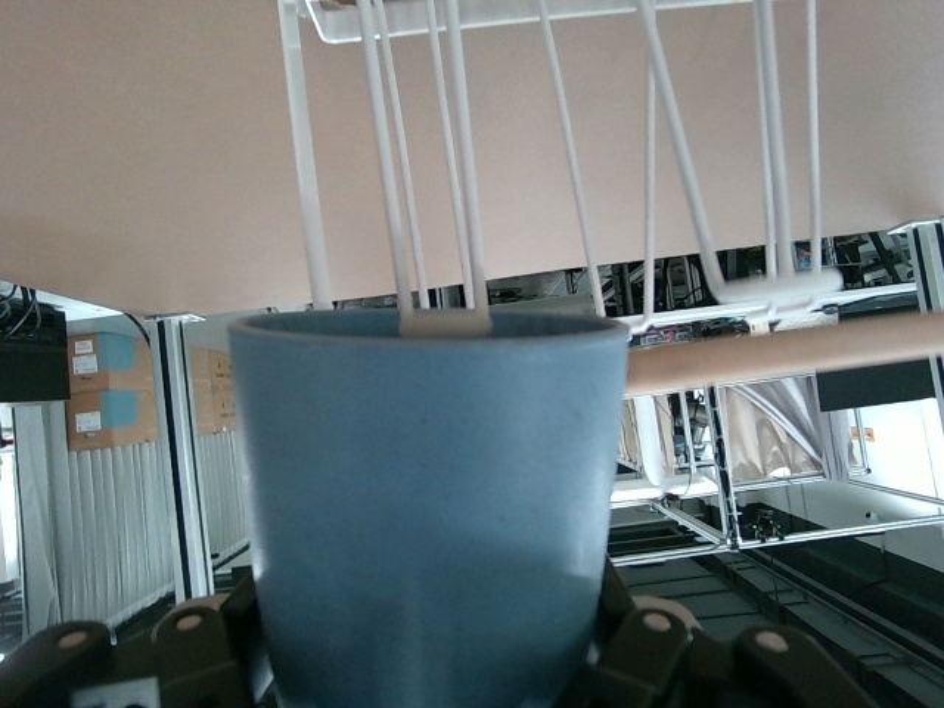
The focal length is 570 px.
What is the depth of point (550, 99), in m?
0.349
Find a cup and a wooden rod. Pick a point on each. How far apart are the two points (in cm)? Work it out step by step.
Cup: at (429, 503), depth ≈ 9.6 cm
Wooden rod: at (782, 353), depth ≈ 16.6 cm
Offset in the image plane ≈ 10.1 cm
Depth offset = 16.6 − 9.6 = 7.0 cm
Total distance = √(offset in the image plane² + depth offset²) = √(10.1² + 7.0²) = 12.3 cm
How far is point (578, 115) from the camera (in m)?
0.373
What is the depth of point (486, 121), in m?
0.366
